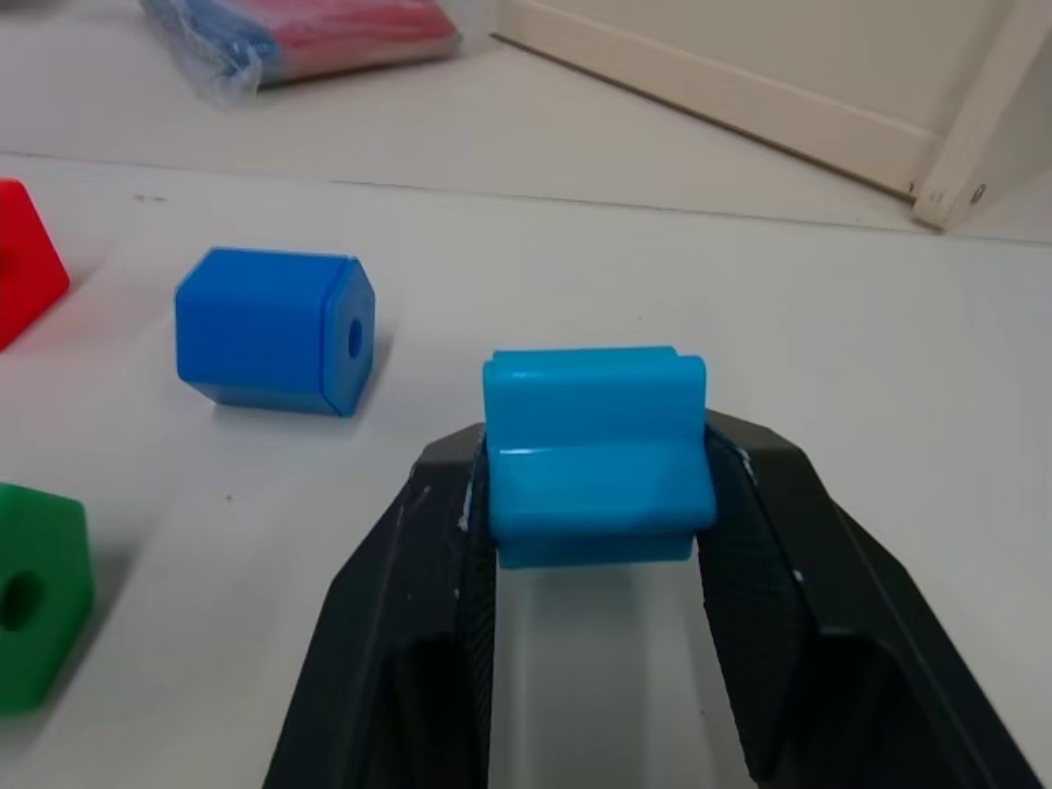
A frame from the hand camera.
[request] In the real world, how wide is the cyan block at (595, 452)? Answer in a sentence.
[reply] The cyan block at (595, 452) measures 1.1 in across.
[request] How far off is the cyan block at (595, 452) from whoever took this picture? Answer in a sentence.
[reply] The cyan block at (595, 452) sits 3.3 in from the camera.
